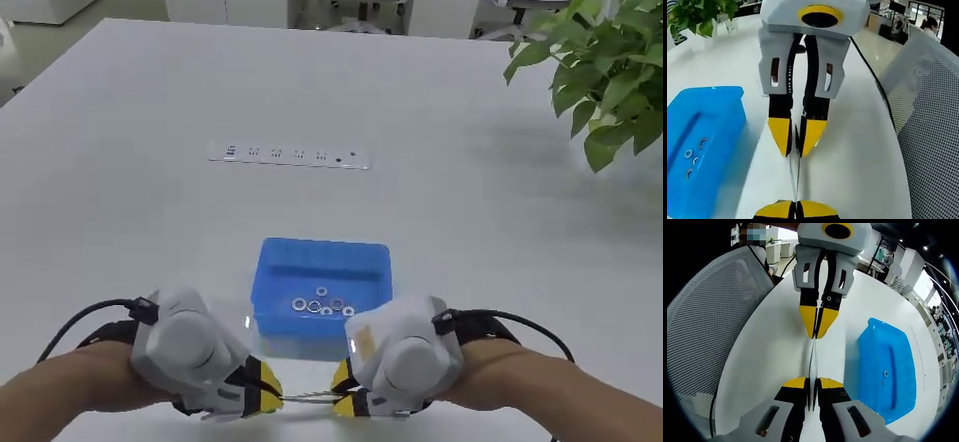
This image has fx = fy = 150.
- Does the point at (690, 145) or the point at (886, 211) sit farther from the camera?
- the point at (690, 145)
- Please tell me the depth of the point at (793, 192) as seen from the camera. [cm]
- about 13.5cm
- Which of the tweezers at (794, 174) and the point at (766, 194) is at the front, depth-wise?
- the point at (766, 194)
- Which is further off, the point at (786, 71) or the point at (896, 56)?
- the point at (896, 56)
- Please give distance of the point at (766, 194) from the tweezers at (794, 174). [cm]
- about 3.8cm
